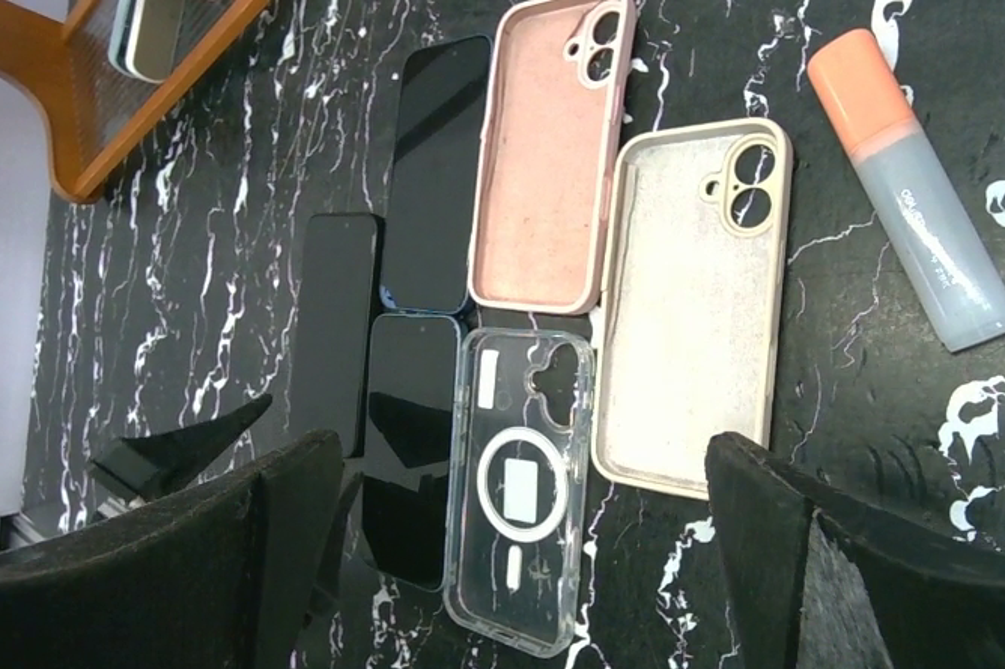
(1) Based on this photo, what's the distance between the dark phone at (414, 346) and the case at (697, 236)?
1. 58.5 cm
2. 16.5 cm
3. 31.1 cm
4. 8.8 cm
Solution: 2
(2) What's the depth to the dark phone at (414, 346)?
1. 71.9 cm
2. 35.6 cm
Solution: 2
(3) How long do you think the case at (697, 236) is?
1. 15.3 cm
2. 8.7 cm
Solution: 1
